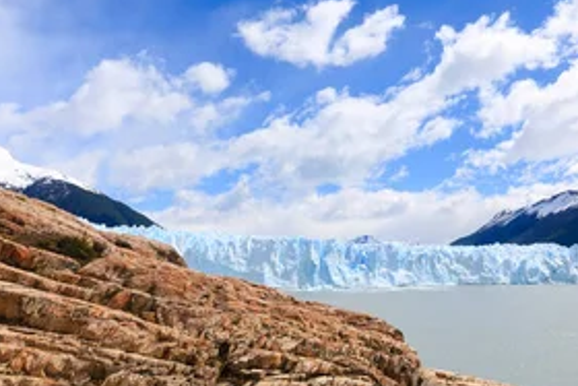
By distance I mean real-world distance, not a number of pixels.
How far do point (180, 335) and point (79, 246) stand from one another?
406 cm

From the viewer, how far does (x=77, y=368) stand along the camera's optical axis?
581 inches

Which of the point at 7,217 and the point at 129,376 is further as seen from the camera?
the point at 7,217

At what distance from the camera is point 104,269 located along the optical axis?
1877 centimetres

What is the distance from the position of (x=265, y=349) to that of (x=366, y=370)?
2.42m

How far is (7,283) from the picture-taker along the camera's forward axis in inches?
658

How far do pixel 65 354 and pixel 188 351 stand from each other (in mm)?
2710

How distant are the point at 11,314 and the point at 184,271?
574 cm

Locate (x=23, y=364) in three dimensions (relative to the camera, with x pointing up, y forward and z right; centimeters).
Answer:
(-309, 1422, -476)

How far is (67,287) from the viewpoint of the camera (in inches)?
686

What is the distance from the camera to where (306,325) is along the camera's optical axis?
19400 mm

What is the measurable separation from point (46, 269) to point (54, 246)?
1073mm

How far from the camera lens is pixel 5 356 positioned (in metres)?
14.2

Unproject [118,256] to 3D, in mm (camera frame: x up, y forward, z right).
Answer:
(-1611, 19590, -4284)

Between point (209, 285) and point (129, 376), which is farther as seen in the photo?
point (209, 285)

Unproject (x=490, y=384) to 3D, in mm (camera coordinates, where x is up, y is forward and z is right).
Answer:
(-5478, 21049, 5779)

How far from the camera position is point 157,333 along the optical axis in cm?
1682

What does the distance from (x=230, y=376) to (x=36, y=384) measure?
4321 mm

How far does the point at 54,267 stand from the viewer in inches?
723

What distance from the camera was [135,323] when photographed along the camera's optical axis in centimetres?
1682
